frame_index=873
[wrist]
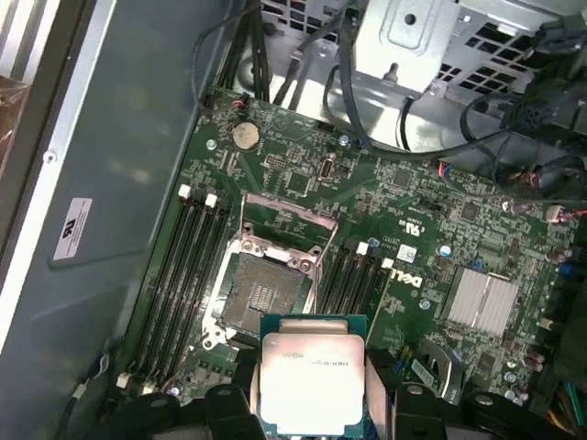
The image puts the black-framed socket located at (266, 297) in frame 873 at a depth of 11.0 inches.
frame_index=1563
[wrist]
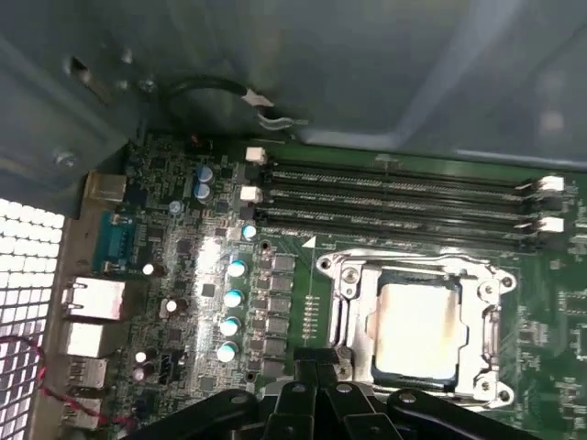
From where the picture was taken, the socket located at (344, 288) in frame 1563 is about 7.3 inches away.
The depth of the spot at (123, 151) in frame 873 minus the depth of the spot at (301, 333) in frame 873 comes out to 1.7 inches.
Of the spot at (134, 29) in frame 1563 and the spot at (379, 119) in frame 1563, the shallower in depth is the spot at (134, 29) in frame 1563.
